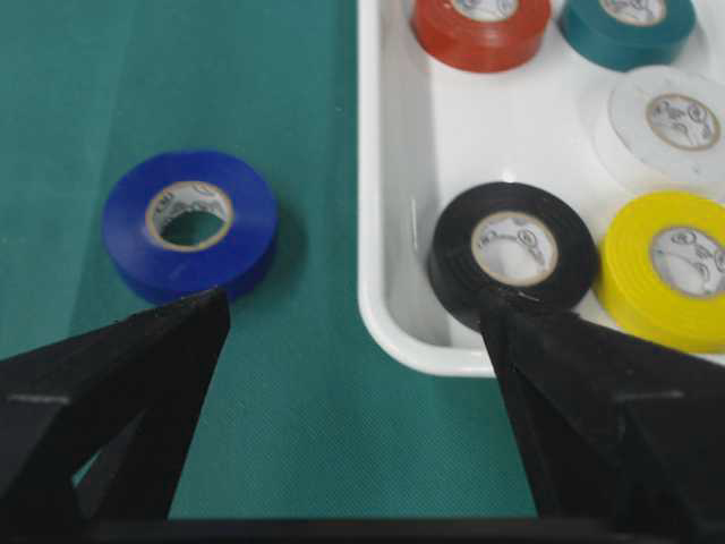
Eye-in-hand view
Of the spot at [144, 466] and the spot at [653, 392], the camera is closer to the spot at [653, 392].
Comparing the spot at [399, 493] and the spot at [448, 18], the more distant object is the spot at [448, 18].
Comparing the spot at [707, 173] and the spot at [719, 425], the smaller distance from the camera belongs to the spot at [719, 425].
